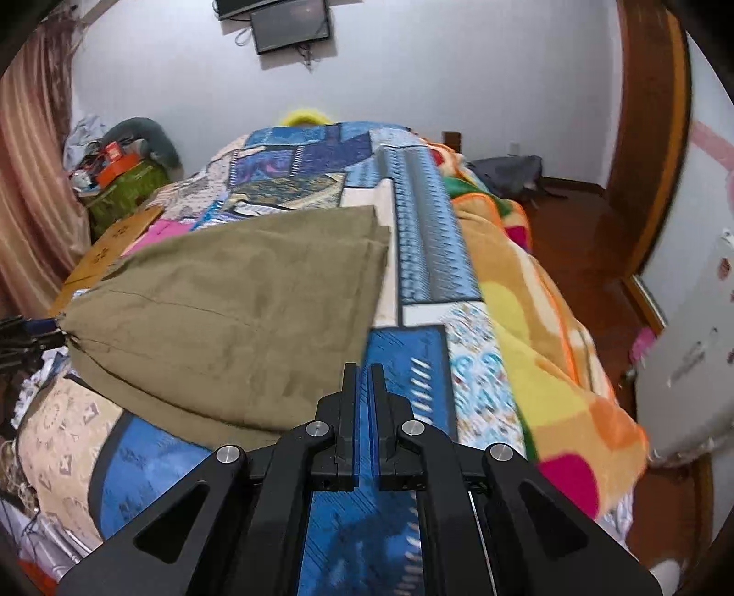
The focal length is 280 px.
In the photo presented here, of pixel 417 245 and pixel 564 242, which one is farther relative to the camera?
pixel 564 242

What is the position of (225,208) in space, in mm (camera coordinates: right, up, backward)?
(-217, 155, -409)

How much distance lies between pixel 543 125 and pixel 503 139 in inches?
12.79

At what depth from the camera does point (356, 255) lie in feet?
1.009

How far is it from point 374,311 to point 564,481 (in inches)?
8.71

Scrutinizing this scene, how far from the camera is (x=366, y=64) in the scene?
3.546 ft

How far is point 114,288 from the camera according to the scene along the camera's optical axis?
24.0cm

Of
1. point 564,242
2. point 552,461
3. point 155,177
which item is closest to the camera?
point 552,461

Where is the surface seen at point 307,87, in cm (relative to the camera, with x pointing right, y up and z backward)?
(-27.2, 115.6, -117.1)

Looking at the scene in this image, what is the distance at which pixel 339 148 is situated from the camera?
628 millimetres

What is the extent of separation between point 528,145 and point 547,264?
898mm

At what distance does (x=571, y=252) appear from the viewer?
110.2 centimetres

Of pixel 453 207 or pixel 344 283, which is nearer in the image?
pixel 344 283

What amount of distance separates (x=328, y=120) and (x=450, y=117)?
2.264 ft

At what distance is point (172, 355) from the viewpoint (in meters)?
0.191

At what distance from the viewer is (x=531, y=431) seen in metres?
0.153

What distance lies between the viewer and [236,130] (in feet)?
4.328

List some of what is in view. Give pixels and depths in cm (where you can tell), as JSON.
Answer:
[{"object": "pants", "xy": [229, 321], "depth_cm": 22.6}, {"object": "white appliance", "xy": [687, 358]}, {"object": "colourful fleece blanket", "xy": [550, 348], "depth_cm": 23.8}]
